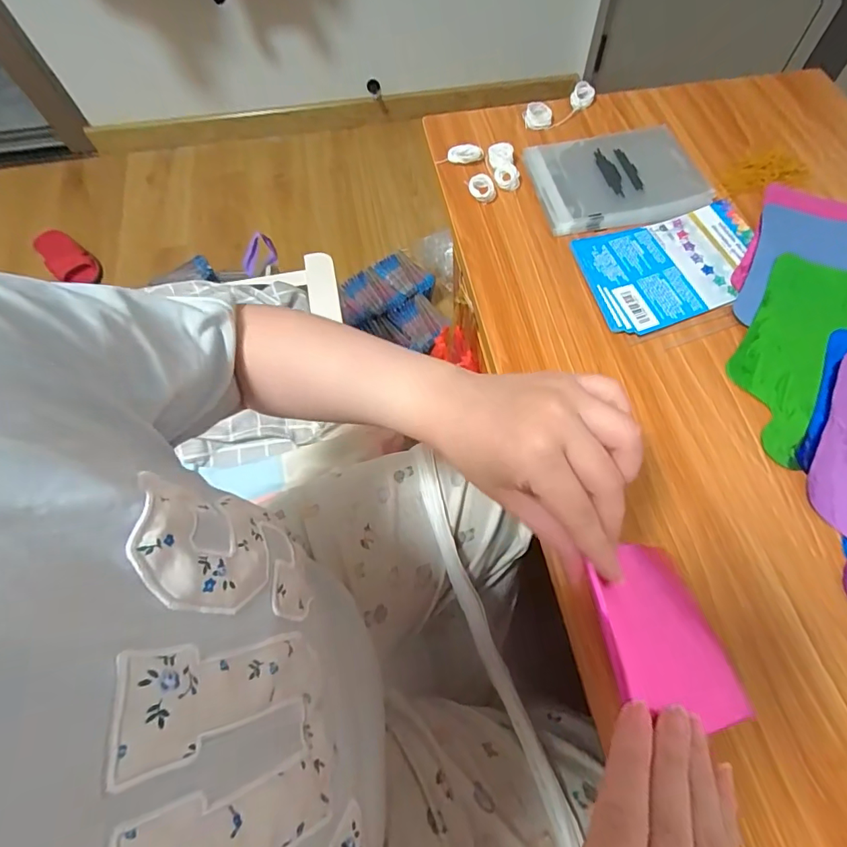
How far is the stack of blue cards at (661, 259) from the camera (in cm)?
48.9
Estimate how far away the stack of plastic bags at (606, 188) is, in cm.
54.6
